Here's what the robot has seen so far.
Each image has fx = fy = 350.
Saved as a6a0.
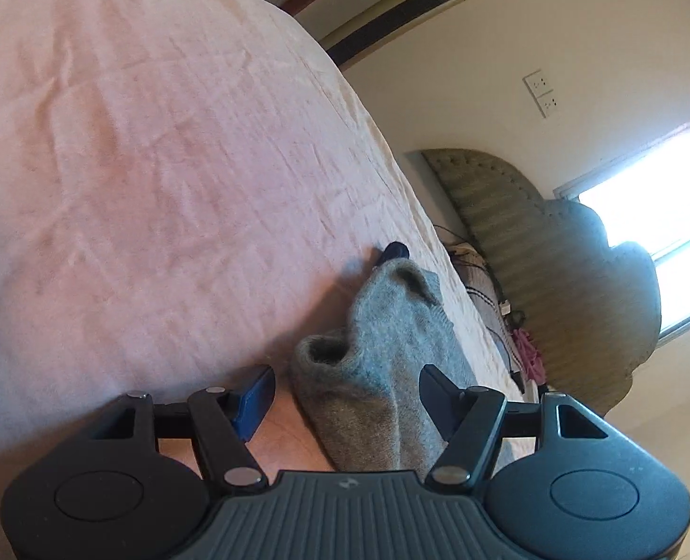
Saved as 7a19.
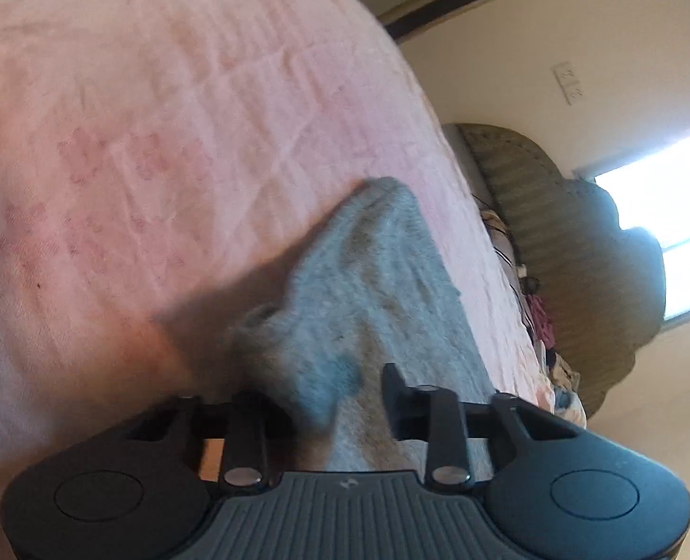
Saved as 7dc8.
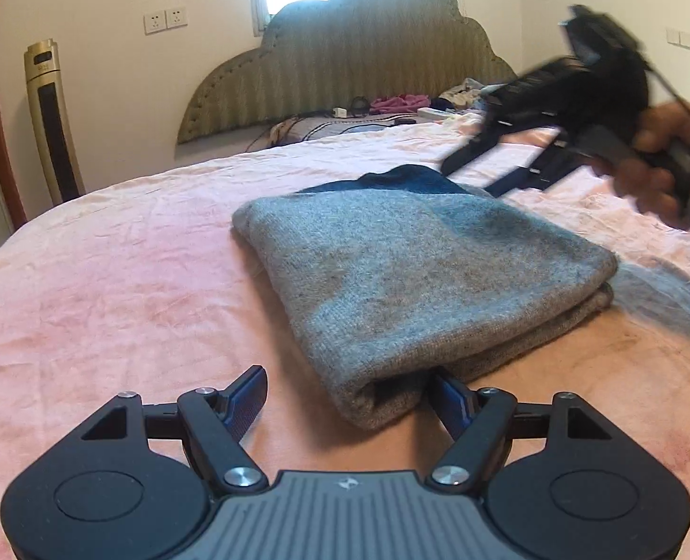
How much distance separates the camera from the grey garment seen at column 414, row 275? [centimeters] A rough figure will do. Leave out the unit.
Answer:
18
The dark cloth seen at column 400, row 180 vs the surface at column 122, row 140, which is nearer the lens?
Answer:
dark cloth seen at column 400, row 180
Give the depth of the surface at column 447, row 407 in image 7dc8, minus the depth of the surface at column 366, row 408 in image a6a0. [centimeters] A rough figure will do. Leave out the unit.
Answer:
-5
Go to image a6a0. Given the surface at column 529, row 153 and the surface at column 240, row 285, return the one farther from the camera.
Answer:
surface at column 529, row 153
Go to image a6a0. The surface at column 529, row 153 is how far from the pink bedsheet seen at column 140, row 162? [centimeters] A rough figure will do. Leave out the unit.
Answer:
133
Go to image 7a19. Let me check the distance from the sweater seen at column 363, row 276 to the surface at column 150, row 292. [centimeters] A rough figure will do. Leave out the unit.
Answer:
12
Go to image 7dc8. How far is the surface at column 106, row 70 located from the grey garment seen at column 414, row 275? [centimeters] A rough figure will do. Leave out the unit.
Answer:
141
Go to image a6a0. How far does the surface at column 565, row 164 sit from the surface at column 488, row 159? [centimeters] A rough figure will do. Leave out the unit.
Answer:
33
